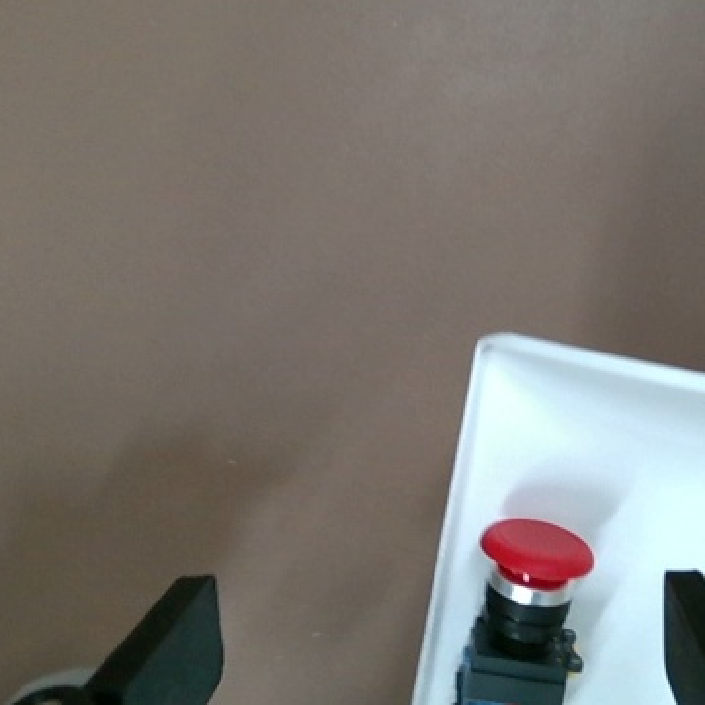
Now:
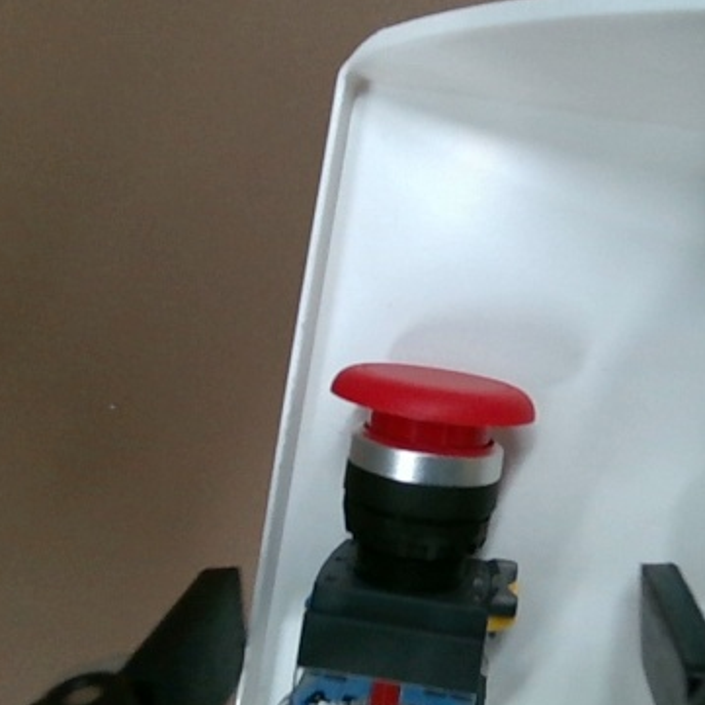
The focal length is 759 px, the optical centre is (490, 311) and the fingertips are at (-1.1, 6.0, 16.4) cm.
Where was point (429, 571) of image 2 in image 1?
[532, 646]
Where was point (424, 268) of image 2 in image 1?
[521, 459]
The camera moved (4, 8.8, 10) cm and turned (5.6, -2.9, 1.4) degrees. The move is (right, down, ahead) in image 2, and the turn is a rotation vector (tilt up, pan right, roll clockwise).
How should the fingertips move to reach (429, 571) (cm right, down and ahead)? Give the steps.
In image 1: (532, 646)
Lens distortion: small
Corrected for the turn = (532, 646) rotated by (-5.6, 2.9, -1.4) degrees = (583, 739)
Shift in y = 739 - 571 = 168 px
Pixels from centre = 739 - 311 = 428 px
Depth = (focal length * move down - pixels from centre * move ahead) / shift = (759 * 8.8 - 428 * 10) / 168 = (6679.2 - 4280) / 168 = 2399.2 / 168 = 14.3 cm
Right of the camera = (x - centre x) * depth / focal length = (429 - 490) * 14.3 / 759 = -1.1 cm
Down from the camera = (y - centre y) * depth / focal length = (571 - 311) * 14.3 / 759 = 4.9 cm
From the fingertips = (right, down, depth) - fingertips = (-1.1, 4.9, 14.3) - (-1.1, 6.0, 16.4) = (0.0, -1.1, -2.1) cm
Would closing now pinch that exact spot? maybe
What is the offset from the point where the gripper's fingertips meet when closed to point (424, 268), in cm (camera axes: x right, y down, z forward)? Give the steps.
In image 1: (521, 459)
Lens distortion: small
Corrected for the turn = (521, 459) rotated by (-5.6, 2.9, -1.4) degrees = (565, 537)
Shift in y = 537 - 268 = 269 px
Pixels from centre = 537 - 311 = 226 px
Depth = (focal length * move down - pixels from centre * move ahead) / shift = (759 * 8.8 - 226 * 10) / 269 = (6679.2 - 2260) / 269 = 4419.2 / 269 = 16.4 cm
Right of the camera = (x - centre x) * depth / focal length = (424 - 490) * 16.4 / 759 = -1.4 cm
Down from the camera = (y - centre y) * depth / focal length = (268 - 311) * 16.4 / 759 = -0.9 cm
From the fingertips = (right, down, depth) - fingertips = (-1.4, -0.9, 16.4) - (-1.1, 6.0, 16.4) = (-0.3, -6.9, 0.0) cm
Would closing now pinch that exact spot? no
